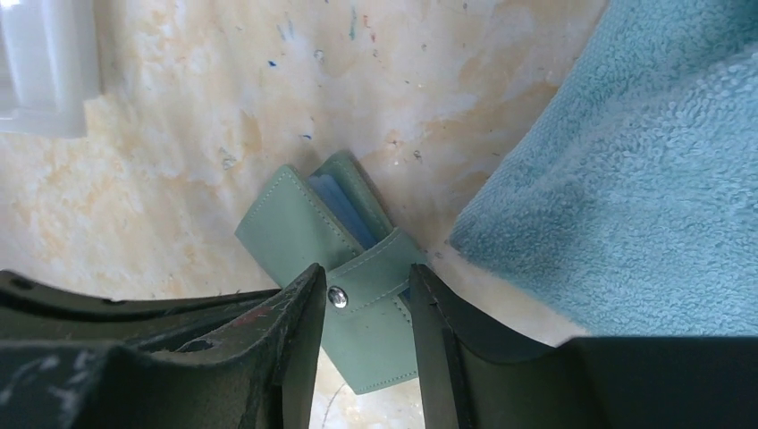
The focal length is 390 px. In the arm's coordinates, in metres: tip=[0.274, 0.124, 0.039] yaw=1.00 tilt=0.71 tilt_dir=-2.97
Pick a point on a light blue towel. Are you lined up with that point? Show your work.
Light blue towel: at (609, 219)
Where the gripper would land if lowered straight down: (373, 266)
Offset right in the picture: about 0.074 m
Offset up in the picture: about 0.036 m
Picture right, in the arm's axes = (cos(yaw), sin(yaw)) = (cos(1.00), sin(1.00)) = (0.540, 0.841)
Picture up, in the arm's axes = (-sin(yaw), cos(yaw)) = (-0.841, 0.540)
Move = offset right * picture right + offset up * picture up = 0.074 * (0.540, 0.841) + 0.036 * (-0.841, 0.540) = (0.010, 0.082) m
Target = tip + move = (0.274, 0.124) + (0.010, 0.082) = (0.284, 0.206) m
Distance to move = sqrt(0.010^2 + 0.082^2) = 0.083 m
Lined up (within 0.02 m)? 0.083 >= 0.02, so no
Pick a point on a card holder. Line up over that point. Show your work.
Card holder: at (293, 236)
Where the gripper would land if lowered straight down: (373, 266)
Offset right in the picture: about -0.041 m
Offset up in the picture: about 0.002 m
Picture right, in the arm's axes = (cos(yaw), sin(yaw)) = (cos(1.00), sin(1.00)) = (0.540, 0.841)
Picture up, in the arm's axes = (-sin(yaw), cos(yaw)) = (-0.841, 0.540)
Move = offset right * picture right + offset up * picture up = -0.041 * (0.540, 0.841) + 0.002 * (-0.841, 0.540) = (-0.024, -0.033) m
Target = tip + move = (0.274, 0.124) + (-0.024, -0.033) = (0.250, 0.091) m
Distance to move = sqrt((-0.024)^2 + (-0.033)^2) = 0.041 m
Lined up already (within 0.02 m)? 0.041 >= 0.02, so no
